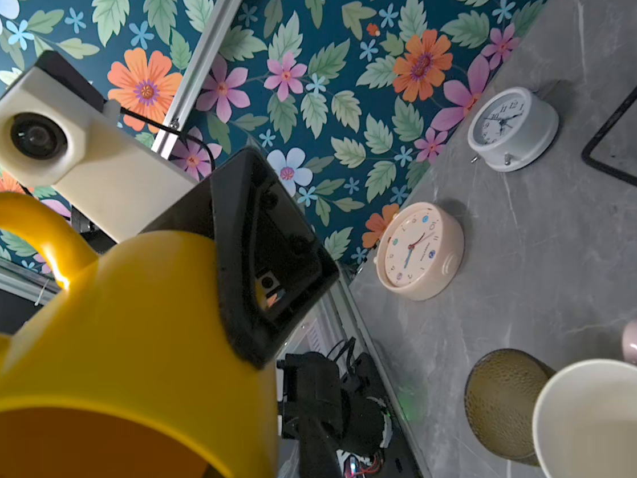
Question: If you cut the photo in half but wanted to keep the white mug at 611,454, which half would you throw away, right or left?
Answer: left

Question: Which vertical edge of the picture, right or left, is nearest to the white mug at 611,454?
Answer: right

